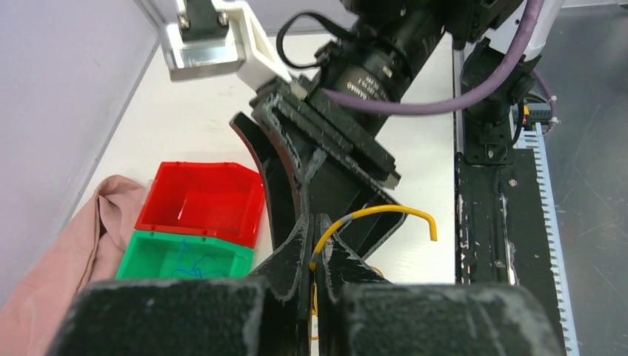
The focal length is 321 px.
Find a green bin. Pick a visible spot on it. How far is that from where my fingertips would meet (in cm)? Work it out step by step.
Where the fingertips would meet: at (314, 219), depth ≈ 14.9 cm
Green bin: at (141, 256), depth ≈ 48.6 cm
Forward = object depth - fingertip depth = 48.6 - 14.9 = 33.7 cm
Right of the fingertips ≈ -27.0 cm
Down from the fingertips ≈ 9.9 cm
Straight-line distance = √(forward² + right² + down²) = √(33.7² + (-27.0)² + 9.9²) = 44.3 cm
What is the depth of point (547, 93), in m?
0.529
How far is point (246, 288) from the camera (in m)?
0.033
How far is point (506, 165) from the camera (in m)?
0.491
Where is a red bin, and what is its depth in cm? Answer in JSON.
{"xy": [203, 201], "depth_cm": 57.4}
